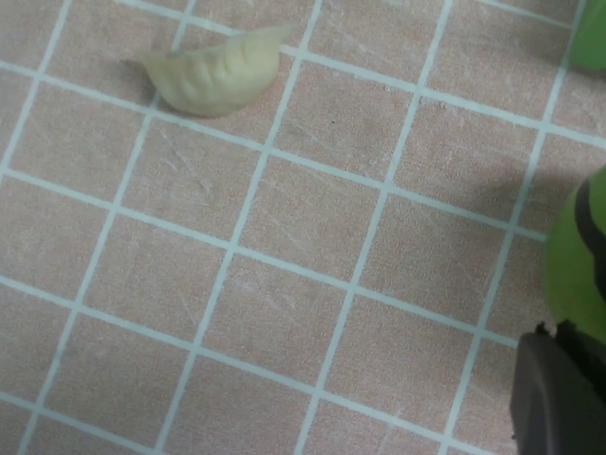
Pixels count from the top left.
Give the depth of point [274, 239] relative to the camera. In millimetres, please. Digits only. 226
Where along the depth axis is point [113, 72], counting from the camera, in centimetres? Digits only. 24
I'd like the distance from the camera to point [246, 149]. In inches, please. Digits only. 9
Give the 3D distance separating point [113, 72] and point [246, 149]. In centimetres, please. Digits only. 7
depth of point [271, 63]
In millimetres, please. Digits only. 226
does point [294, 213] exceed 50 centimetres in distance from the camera No.
